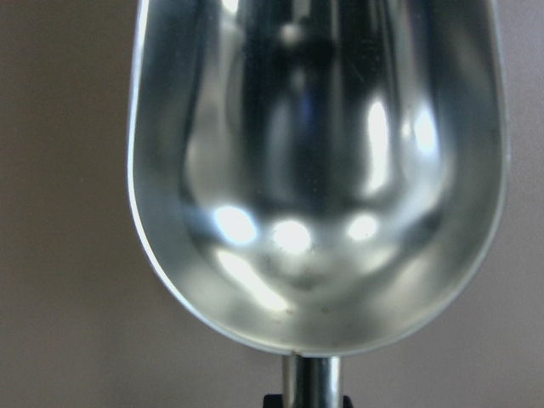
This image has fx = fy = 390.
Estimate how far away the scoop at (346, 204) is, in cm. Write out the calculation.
Real size ≈ 12.3 cm
Opposite edges: (131, 204), (501, 204)
Size in pixels = 501 - 131 = 370 px
Depth = focal length × real size / size in pixels = 390 × 12.3 / 370 = 13.0 cm
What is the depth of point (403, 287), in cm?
12.2
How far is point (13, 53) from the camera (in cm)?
13.6
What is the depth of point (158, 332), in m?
0.174
